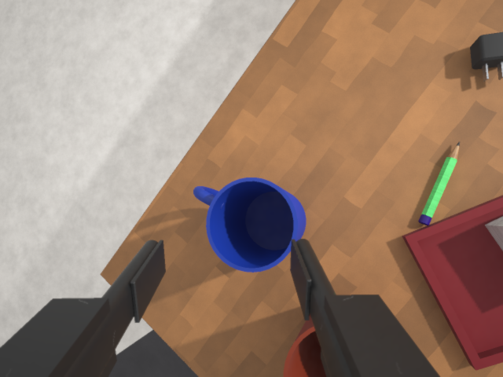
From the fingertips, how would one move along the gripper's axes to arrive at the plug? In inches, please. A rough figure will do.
Right: 9 inches, then up: 5 inches, then forward: 6 inches.
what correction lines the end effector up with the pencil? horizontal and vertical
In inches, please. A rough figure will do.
Right: 8 inches, then up: 0 inches.
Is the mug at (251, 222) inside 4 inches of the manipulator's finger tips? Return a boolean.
False
